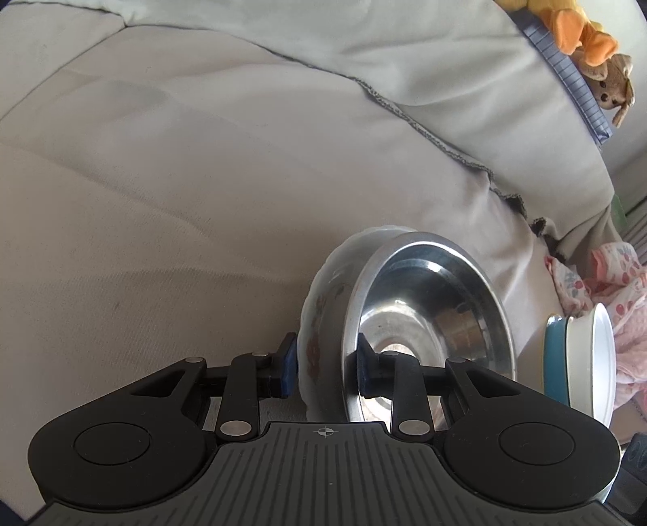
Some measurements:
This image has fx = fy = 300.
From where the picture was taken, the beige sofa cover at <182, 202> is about 18 cm away.
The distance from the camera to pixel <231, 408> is 7 cm.
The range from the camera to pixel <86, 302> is 12 cm.
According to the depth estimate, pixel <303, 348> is 13 cm from the camera.
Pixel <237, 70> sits 26 cm from the camera.
